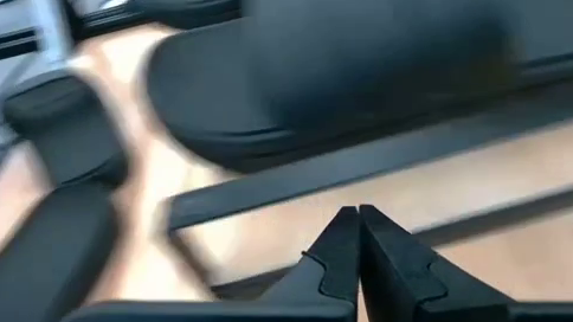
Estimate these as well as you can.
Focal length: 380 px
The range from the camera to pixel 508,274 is 23.2 cm.
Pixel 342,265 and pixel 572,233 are 24.9 cm apart.
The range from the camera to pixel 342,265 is 6.8 cm.
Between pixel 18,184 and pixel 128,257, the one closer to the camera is pixel 128,257.
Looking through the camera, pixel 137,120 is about 46.5 cm away.
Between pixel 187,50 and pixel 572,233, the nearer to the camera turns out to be pixel 187,50.
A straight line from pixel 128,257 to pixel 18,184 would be 19.5 cm long.
